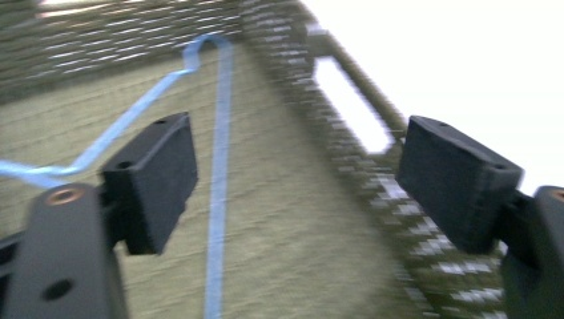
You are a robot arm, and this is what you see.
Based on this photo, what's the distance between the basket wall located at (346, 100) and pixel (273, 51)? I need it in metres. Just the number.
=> 0.097
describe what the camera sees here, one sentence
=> A blurry view past two dark gripper fingers into a woven-looking container with a thin blue strip lying inside it and a bright white area at the upper right.
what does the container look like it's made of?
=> It looks like a woven material, though the blur makes it hard to say which kind.
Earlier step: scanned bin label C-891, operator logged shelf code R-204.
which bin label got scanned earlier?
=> The scanned bin label was C-891.
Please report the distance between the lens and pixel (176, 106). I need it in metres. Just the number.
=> 0.274
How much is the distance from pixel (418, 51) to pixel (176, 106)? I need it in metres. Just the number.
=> 0.319
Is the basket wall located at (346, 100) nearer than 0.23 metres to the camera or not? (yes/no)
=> no
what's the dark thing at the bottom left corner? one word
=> Gripper
